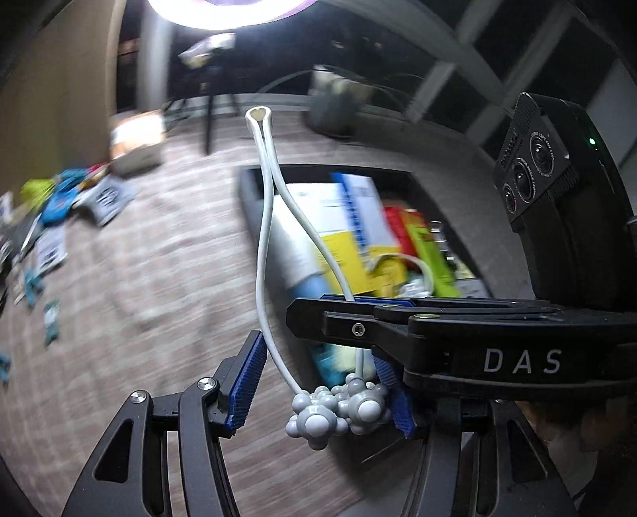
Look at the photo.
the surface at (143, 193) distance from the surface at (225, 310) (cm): 22.5
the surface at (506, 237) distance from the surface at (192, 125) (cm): 92.7
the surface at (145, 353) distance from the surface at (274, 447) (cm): 15.7
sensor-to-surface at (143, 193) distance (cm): 28.1
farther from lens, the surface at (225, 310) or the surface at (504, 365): surface at (225, 310)
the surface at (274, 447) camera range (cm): 18.6
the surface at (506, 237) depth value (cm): 63.2
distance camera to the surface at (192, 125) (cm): 39.7
